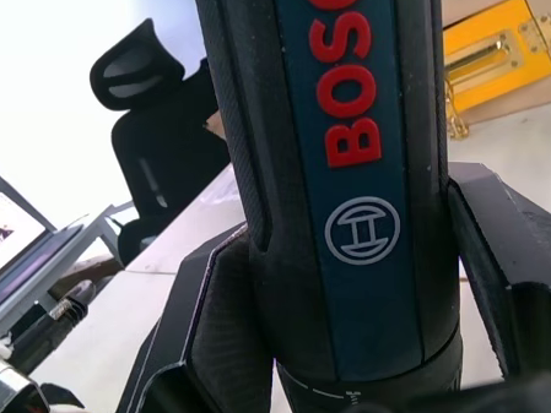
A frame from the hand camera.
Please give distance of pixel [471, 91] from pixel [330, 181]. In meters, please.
0.372 m
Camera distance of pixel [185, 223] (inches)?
24.1 in
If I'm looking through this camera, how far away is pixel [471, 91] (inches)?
15.3 in
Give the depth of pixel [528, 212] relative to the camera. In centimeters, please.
6.4 cm
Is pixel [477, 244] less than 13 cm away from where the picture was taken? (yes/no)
yes
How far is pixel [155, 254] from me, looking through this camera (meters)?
0.583 m
